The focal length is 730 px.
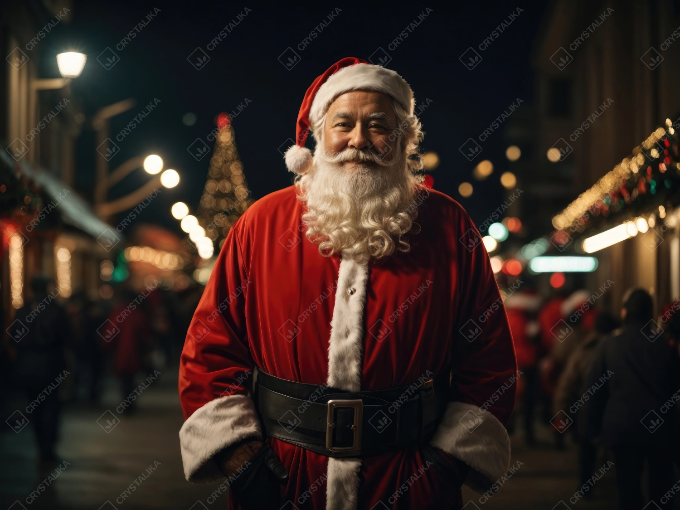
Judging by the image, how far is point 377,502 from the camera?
2713 millimetres

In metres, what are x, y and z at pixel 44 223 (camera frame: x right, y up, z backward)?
(-4.89, 0.52, -12.12)

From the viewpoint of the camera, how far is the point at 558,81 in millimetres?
31375

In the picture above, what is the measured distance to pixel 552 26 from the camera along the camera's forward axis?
29.8 m

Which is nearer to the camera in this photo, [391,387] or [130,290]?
[391,387]

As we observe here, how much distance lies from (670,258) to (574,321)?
154 inches

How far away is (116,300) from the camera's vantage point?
1302cm

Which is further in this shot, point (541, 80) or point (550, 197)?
point (541, 80)

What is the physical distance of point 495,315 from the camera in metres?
2.94

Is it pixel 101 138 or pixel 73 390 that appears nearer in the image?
pixel 73 390

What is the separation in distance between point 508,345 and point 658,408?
353 cm

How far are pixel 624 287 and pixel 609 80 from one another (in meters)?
5.43

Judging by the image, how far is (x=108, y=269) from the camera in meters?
29.6

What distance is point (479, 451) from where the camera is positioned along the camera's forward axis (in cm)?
286

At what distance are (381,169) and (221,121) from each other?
32.6m

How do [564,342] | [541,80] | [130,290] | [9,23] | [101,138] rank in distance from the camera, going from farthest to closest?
1. [541,80]
2. [101,138]
3. [9,23]
4. [130,290]
5. [564,342]

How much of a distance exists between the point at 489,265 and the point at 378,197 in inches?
21.2

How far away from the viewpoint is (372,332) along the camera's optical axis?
278 cm

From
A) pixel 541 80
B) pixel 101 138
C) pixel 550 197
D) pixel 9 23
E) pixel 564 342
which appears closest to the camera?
pixel 564 342

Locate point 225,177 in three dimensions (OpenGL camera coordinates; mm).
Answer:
(-5760, 3917, -37094)

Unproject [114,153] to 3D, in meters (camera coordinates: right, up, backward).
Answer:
(-10.03, 4.54, -32.66)

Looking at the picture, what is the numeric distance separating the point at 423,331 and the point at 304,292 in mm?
481

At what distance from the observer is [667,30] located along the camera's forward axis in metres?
13.0
